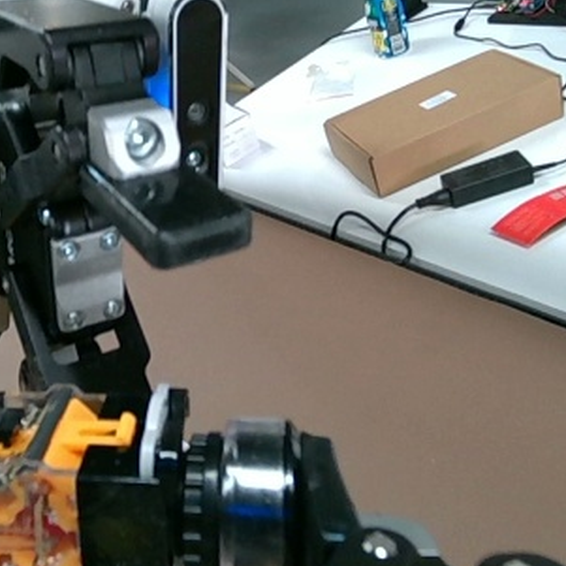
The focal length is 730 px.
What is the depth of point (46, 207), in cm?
24.8
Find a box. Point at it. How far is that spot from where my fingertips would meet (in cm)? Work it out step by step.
Where the fingertips would meet: at (137, 470), depth: about 16.4 cm
Box: at (471, 108), depth: about 103.3 cm
Ahead = object depth - fingertip depth = 103.3 - 16.4 = 86.9 cm
Right of the fingertips: about 41.7 cm
Down from the fingertips: about -19.9 cm
Total distance = sqrt(ahead^2 + right^2 + down^2) = sqrt(86.9^2 + 41.7^2 + (-19.9)^2) = 98.4 cm
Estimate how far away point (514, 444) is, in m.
0.644
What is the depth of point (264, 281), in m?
0.970
